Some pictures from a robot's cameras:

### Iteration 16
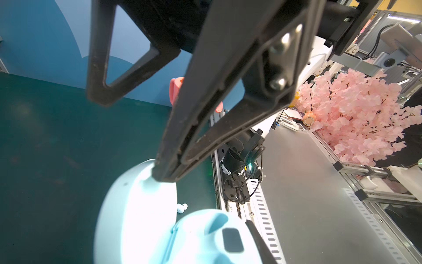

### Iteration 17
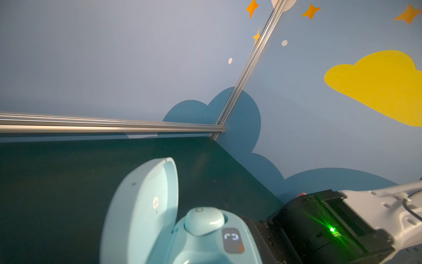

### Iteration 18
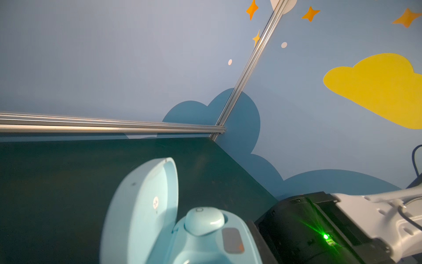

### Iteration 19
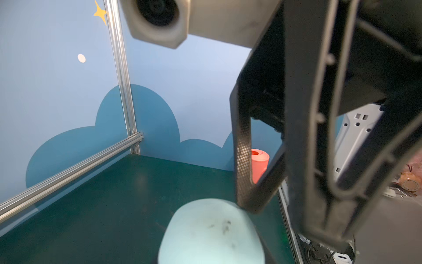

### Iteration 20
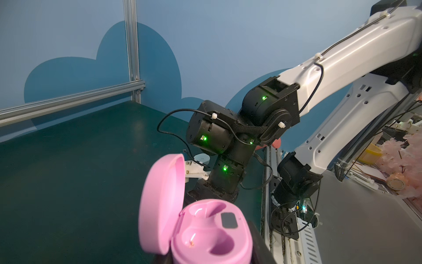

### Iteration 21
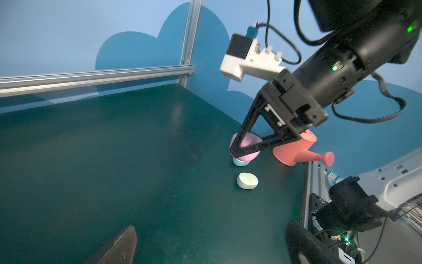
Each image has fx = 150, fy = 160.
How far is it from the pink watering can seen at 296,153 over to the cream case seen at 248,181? 23.1cm
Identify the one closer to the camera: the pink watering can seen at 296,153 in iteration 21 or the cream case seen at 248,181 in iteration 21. The cream case
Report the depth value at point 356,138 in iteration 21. 50.9cm
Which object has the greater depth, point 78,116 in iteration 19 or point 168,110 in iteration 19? Point 168,110 in iteration 19
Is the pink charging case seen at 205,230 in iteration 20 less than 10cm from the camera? Yep
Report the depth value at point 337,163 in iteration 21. 56.8cm
